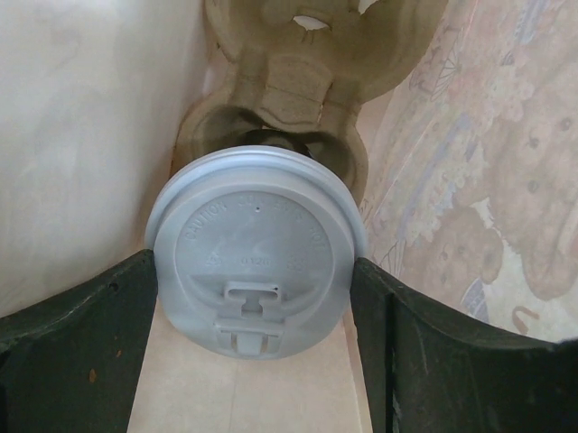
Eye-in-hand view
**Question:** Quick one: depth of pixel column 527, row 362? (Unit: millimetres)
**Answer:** 47 mm.

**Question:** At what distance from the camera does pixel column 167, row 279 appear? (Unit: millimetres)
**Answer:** 141 mm.

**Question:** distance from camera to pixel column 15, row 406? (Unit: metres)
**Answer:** 0.064 m.

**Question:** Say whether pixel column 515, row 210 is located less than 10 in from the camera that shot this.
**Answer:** Yep.

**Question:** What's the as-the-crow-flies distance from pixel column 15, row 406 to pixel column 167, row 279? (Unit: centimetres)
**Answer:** 7.7 cm.

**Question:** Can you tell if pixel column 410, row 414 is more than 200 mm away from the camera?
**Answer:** Nope.

